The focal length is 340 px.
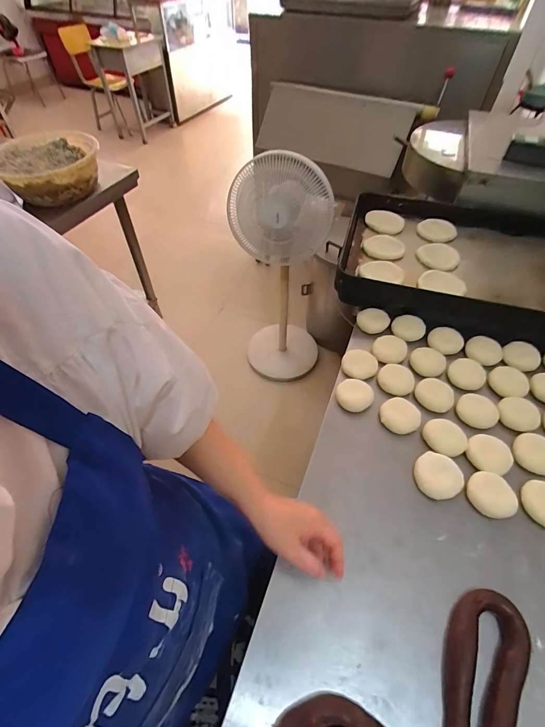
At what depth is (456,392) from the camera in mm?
650

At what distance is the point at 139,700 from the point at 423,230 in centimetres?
106.0

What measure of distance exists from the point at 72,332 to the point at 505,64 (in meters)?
1.712

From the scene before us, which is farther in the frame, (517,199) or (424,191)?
(424,191)

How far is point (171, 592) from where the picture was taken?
1.157 ft

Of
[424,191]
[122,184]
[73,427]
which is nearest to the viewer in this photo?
[73,427]

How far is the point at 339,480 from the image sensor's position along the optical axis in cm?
54.0

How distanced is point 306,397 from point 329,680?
4.824ft

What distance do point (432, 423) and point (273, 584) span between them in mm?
367

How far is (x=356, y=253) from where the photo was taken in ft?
2.796

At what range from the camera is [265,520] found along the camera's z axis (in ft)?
1.374

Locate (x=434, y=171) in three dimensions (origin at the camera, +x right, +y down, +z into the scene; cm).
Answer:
(49.2, -58.0, 102.4)

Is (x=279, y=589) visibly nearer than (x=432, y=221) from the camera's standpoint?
Yes

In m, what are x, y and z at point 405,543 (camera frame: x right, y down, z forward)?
(0.191, 0.260, 0.488)

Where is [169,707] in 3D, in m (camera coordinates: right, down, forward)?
(-0.114, 0.380, 0.374)

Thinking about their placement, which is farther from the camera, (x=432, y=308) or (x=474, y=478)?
(x=432, y=308)

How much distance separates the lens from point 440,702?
39.2 cm

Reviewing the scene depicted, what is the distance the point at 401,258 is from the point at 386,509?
1.980ft

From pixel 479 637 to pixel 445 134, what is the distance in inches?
69.71

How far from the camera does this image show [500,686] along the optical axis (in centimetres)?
39.0

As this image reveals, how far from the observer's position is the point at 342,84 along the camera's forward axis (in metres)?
1.496

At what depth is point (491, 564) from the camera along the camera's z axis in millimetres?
478

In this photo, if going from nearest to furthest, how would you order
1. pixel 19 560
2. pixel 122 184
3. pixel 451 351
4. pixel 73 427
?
pixel 19 560, pixel 73 427, pixel 451 351, pixel 122 184
